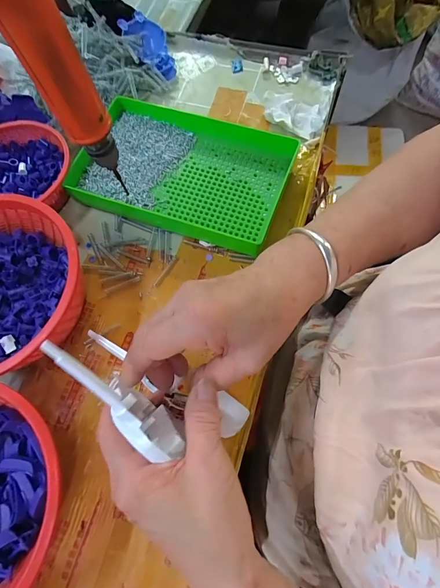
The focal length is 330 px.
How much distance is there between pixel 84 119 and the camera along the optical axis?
0.227 m

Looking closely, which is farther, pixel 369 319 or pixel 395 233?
pixel 395 233

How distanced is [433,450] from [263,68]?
500 mm

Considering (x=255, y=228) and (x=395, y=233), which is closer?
(x=395, y=233)

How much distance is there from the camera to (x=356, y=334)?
0.254 meters

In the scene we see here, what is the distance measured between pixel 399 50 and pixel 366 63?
0.385ft

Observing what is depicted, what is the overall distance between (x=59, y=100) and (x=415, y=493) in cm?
30.5

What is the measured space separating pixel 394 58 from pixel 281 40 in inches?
44.44

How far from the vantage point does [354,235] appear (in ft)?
0.845

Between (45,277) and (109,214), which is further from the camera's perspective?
(109,214)

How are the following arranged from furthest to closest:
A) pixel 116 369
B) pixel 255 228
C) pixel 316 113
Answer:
pixel 316 113
pixel 255 228
pixel 116 369

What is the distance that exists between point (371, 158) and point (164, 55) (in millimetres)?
1020

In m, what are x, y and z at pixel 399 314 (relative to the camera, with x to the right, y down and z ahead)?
(0.114, 0.013, 0.210)

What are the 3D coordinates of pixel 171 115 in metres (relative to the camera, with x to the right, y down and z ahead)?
(-0.060, -0.221, 0.413)

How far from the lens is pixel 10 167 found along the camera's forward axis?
409 mm

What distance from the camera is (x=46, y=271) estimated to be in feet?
1.153

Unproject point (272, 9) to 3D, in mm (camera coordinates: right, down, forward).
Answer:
(275, -1473, 1722)

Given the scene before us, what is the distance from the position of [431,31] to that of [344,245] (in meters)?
1.443

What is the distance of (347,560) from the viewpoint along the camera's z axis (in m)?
0.210

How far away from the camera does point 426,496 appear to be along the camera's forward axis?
0.538 feet

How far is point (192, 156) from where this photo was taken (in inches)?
16.27

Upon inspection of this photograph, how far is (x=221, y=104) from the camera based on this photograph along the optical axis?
461 millimetres

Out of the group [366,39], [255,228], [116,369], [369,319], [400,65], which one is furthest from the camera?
[400,65]
